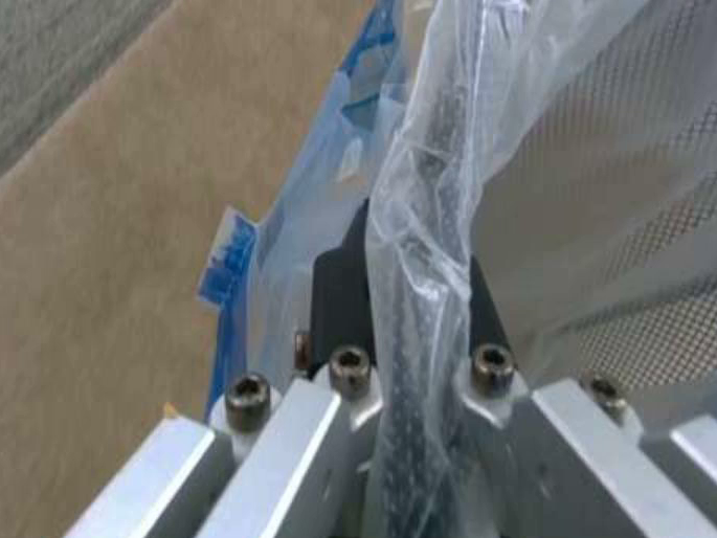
Would you say the surface at (82, 456) is behind the surface at (164, 136), depth-wise, from the camera's view? Return a boolean. Answer: false
Quick one: depth of the surface at (32, 333)? Answer: 432 mm
Range to the surface at (243, 203)? Answer: 554 mm
What's the camera depth reading for the surface at (159, 236)? Answer: 506 mm
Depth check: which is nearer the camera, the surface at (453, 2) or the surface at (131, 28)? Answer: the surface at (453, 2)
Can you estimate how far the surface at (164, 136) is from the surface at (159, 236)? Answer: 96 mm
